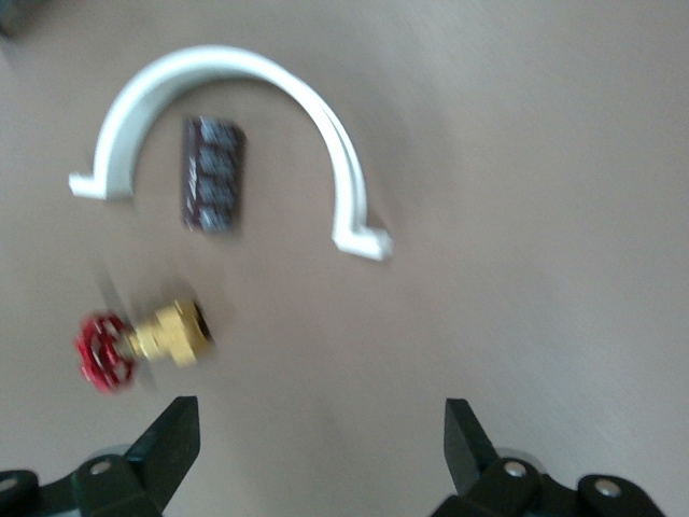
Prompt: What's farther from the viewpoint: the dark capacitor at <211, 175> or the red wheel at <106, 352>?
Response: red wheel

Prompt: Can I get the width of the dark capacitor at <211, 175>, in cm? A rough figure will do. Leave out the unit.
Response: 3

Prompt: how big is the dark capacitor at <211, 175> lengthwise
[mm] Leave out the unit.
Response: 62

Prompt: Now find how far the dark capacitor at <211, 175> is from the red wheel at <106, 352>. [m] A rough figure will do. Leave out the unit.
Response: 0.14

